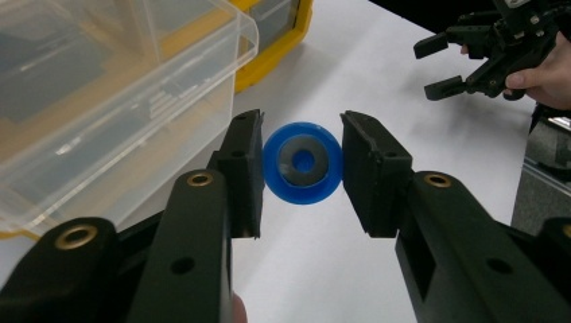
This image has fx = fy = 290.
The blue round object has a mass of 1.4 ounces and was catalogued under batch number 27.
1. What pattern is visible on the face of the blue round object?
Concentric rings
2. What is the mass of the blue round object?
The mass of the blue round object is 1.4 ounces.
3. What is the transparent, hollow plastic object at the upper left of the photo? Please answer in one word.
Container
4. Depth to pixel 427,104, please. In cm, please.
41.8 cm
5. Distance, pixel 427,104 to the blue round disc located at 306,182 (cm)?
37.1 cm
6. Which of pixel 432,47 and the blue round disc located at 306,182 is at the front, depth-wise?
The blue round disc located at 306,182
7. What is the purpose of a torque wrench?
A torque wrench is used to tighten a fastener to a specified torque.
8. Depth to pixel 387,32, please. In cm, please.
49.7 cm
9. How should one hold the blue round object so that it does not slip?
Grip it evenly on opposite sides
